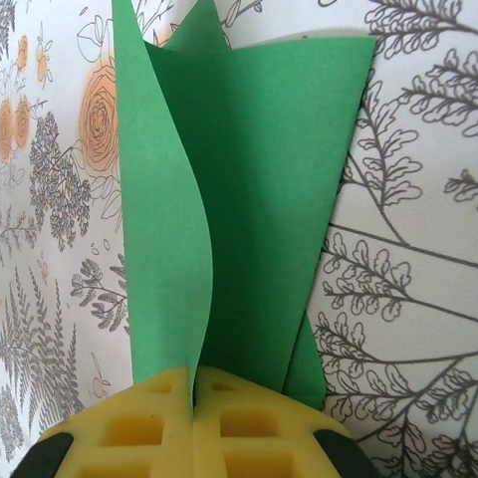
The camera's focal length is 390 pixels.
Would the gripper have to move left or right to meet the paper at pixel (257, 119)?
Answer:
right
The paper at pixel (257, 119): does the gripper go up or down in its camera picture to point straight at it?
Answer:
up
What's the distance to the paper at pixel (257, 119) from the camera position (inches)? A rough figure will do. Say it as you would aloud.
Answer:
three inches
